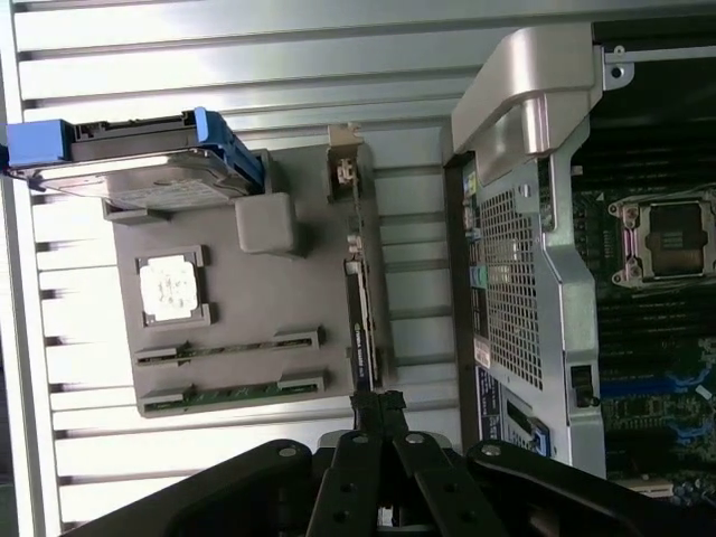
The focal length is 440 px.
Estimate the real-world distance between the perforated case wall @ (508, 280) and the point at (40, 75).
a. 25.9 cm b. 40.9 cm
b
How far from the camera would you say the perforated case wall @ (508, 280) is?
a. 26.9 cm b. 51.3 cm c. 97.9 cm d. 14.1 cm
a
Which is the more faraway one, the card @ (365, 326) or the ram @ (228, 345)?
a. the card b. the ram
b
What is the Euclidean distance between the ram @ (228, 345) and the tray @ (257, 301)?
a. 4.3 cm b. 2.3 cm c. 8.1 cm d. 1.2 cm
a
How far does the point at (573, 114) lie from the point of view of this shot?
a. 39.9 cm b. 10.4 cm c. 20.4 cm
c
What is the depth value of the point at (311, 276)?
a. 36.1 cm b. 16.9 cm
a
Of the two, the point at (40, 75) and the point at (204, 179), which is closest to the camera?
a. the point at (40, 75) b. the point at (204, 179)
b
